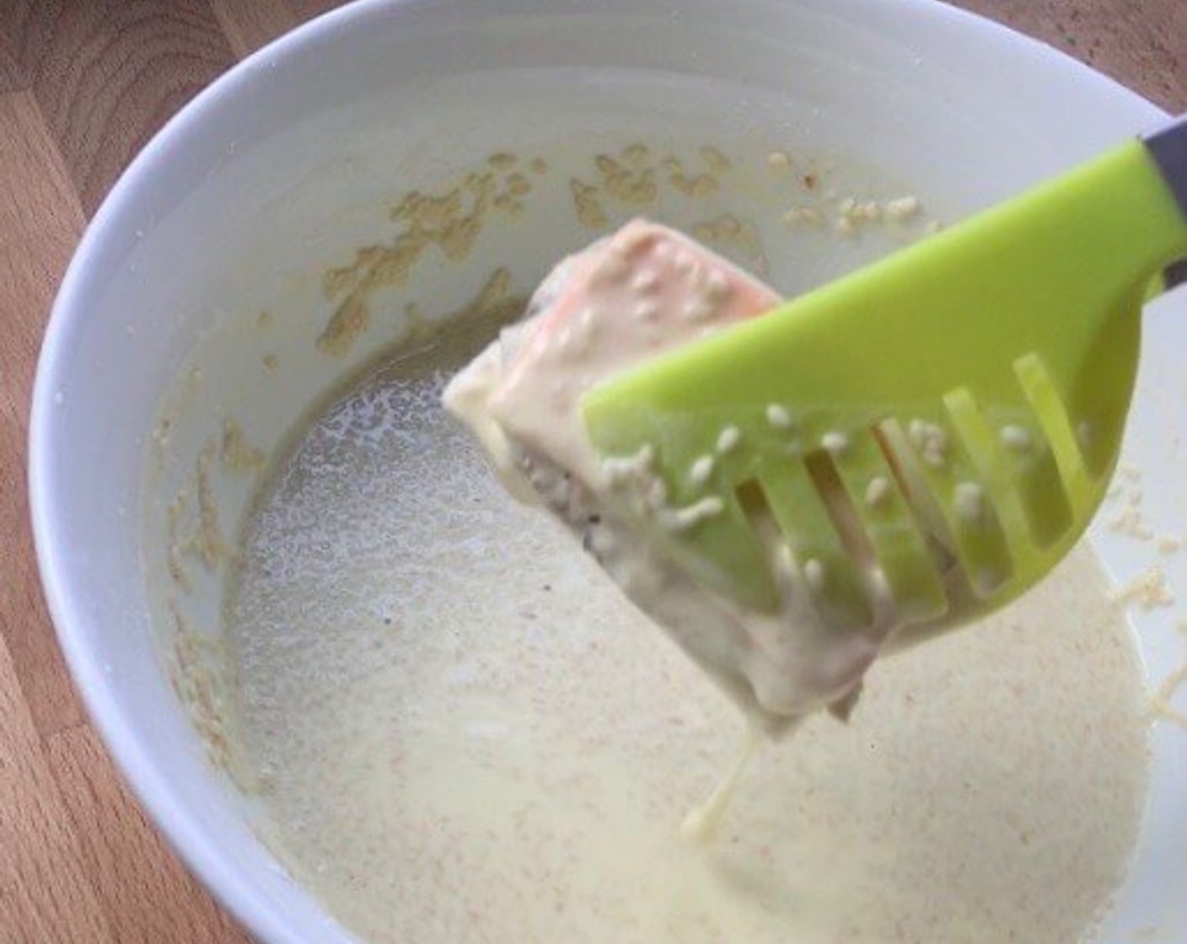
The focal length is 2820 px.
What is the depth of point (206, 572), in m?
0.503
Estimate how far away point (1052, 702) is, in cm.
52.5
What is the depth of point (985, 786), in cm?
51.1
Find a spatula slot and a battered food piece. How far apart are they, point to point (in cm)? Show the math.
Spatula slot: at (840, 506), depth ≈ 41.4 cm
Battered food piece: at (597, 490), depth ≈ 41.5 cm
Gap across the image ≈ 3.6 cm
Depth gap = 41.5 - 41.4 = 0.1 cm
Total distance = √(gap across the image² + depth gap²) = √(3.6² + 0.1²) = 3.6 cm
